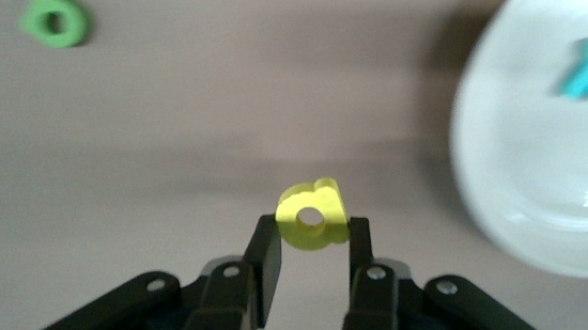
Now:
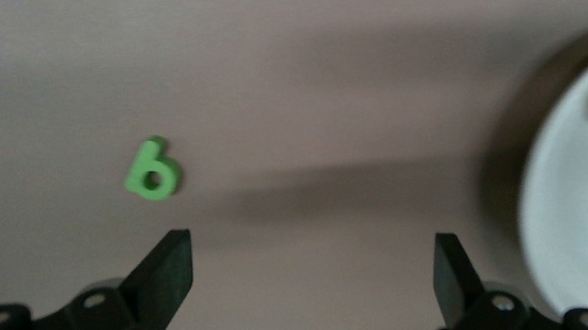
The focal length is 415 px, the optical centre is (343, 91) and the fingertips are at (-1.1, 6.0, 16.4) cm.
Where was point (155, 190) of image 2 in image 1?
[55, 36]
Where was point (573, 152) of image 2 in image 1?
[521, 59]
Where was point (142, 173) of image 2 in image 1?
[42, 13]
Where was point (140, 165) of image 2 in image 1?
[41, 2]
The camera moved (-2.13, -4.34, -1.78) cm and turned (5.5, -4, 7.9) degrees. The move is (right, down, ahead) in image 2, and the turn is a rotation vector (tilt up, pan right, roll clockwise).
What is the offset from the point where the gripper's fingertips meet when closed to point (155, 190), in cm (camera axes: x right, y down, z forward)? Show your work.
Match in image 1: (55, 36)
Lens distortion: small
Corrected for the turn = (55, 36) rotated by (-5.5, 4, -7.9) degrees = (95, 114)
Shift in y = 114 − 190 = -76 px
Pixels from centre = 114 − 91 = 23 px
Depth = (focal length × move down − pixels from centre × move ahead) ÷ shift = (415 × (-4.34) − 23 × (-1.78)) ÷ (-76) = (-1801.1 − (-40.94)) ÷ (-76) = -1760.16 ÷ (-76) = 23.2 cm
Right of the camera = (x − centre x) × depth ÷ focal length = (155 − 343) × 23.2 ÷ 415 = -10.5 cm
Down from the camera = (y − centre y) × depth ÷ focal length = (190 − 91) × 23.2 ÷ 415 = 5.5 cm
Offset = (right, down, depth) − fingertips = (-10.5, 5.5, 23.2) − (-1.1, 6.0, 16.4) = (-9.4, -0.5, 6.8) cm
Would the fingertips close on that exact spot? no
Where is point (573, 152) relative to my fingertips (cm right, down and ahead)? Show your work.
Match in image 1: (521, 59)
Lens distortion: small
Corrected for the turn = (521, 59) rotated by (-5.5, 4, -7.9) degrees = (552, 72)
Shift in y = 72 − 152 = -80 px
Pixels from centre = 72 − 91 = -19 px
Depth = (focal length × move down − pixels from centre × move ahead) ÷ shift = (415 × (-4.34) − (-19) × (-1.78)) ÷ (-80) = (-1801.1 − 33.82) ÷ (-80) = -1834.92 ÷ (-80) = 22.9 cm
Right of the camera = (x − centre x) × depth ÷ focal length = (573 − 343) × 22.9 ÷ 415 = 12.7 cm
Down from the camera = (y − centre y) × depth ÷ focal length = (152 − 91) × 22.9 ÷ 415 = 3.4 cm
Offset = (right, down, depth) − fingertips = (12.7, 3.4, 22.9) − (-1.1, 6.0, 16.4) = (13.8, -2.6, 6.5) cm
Would the fingertips close on that exact spot? no
